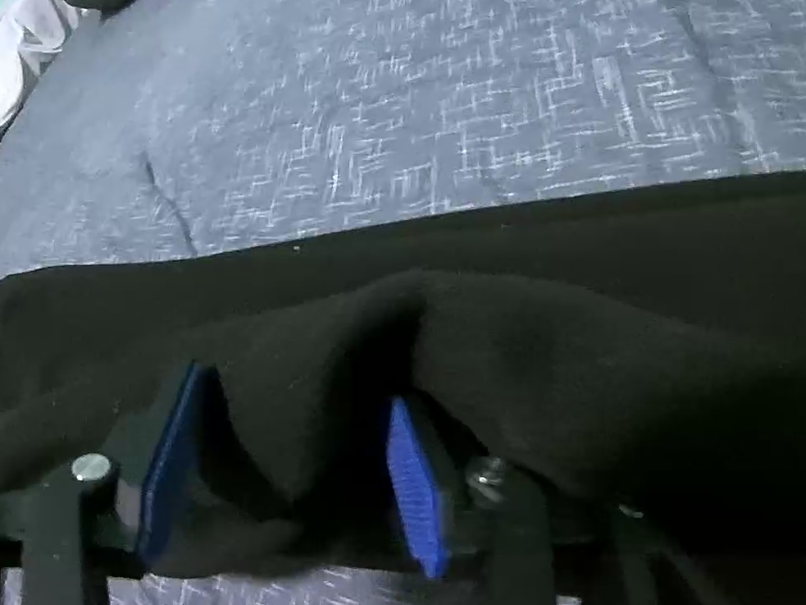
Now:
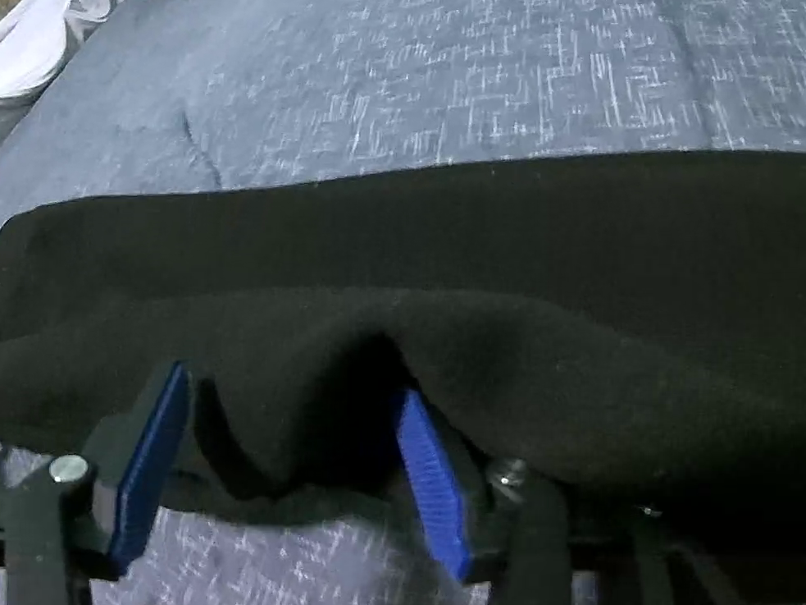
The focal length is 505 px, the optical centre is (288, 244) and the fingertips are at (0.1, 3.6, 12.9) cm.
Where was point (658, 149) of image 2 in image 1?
[684, 177]
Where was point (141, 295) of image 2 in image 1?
[125, 354]
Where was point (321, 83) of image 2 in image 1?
[289, 111]
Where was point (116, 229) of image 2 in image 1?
[87, 297]
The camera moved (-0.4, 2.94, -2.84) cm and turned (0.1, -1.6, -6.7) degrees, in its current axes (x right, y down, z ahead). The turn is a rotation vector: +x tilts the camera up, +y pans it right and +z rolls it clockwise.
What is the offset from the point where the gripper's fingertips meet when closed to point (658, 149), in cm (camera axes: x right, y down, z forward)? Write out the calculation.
Match in image 1: (684, 177)
Lens distortion: too large to triangulate
Depth by eye ≈ 14.8 cm
Right of the camera ≈ 13.7 cm
Down from the camera ≈ -3.5 cm
From the fingertips = (right, down, depth) - fingertips = (13.7, -3.5, 14.8) - (0.1, 3.6, 12.9) = (13.6, -7.1, 1.9) cm
Is that point where the fingertips would close? no
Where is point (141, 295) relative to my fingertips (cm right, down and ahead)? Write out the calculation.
Match in image 1: (125, 354)
Lens distortion: too large to triangulate
Depth by eye ≈ 25.4 cm
Right of the camera ≈ -7.6 cm
Down from the camera ≈ 2.6 cm
From the fingertips = (right, down, depth) - fingertips = (-7.6, 2.6, 25.4) - (0.1, 3.6, 12.9) = (-7.7, -1.0, 12.5) cm
Is that point where the fingertips would close? no
